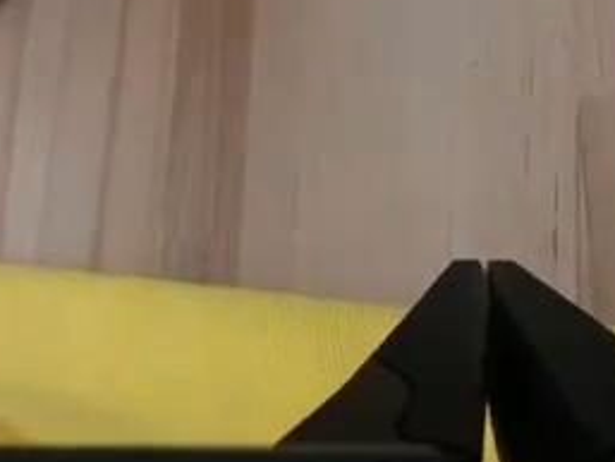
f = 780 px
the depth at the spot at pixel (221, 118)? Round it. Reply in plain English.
The spot at pixel (221, 118) sits about 27 cm away.

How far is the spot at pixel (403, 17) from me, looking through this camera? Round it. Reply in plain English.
Around 26 cm.

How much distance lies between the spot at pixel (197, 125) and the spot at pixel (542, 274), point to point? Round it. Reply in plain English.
12 cm

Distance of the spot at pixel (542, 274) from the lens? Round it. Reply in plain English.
Roughly 23 cm from the viewpoint.

